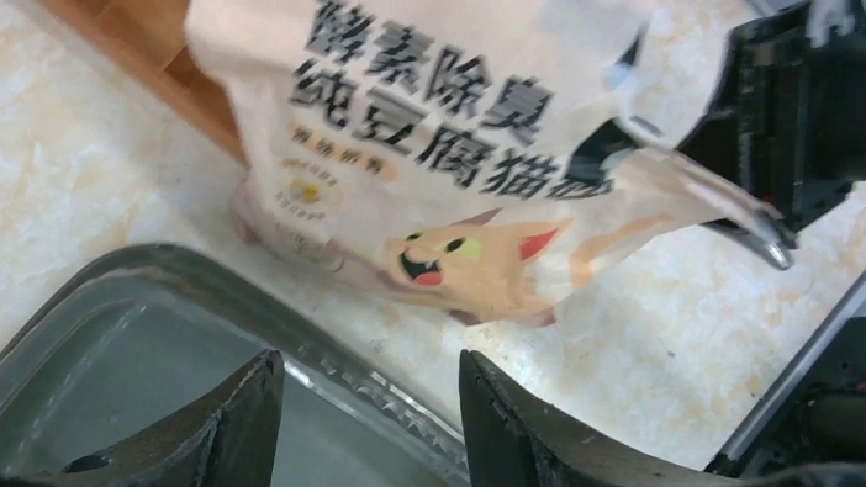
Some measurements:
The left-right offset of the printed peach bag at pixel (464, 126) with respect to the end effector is 4cm right.
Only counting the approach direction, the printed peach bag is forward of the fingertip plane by 11cm.
